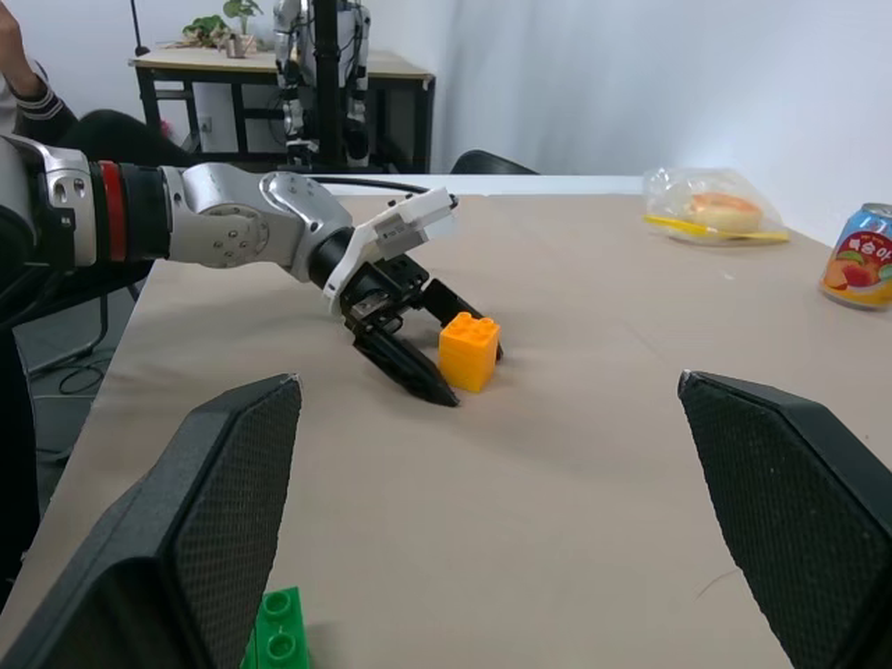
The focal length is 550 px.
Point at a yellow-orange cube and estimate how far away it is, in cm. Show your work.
Location: (468, 340)
Edges: (458, 386), (475, 319)
Size in pixels = √((475 - 458)² + (386 - 319)²) = 69 px
Physical size ≈ 4.5 cm
Distance from the camera = focal length · physical size / size in pixels = 550 · 4.5 / 69 = 35.9 cm
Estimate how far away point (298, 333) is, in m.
0.400
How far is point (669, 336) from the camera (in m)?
0.445
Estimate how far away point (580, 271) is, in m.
0.552
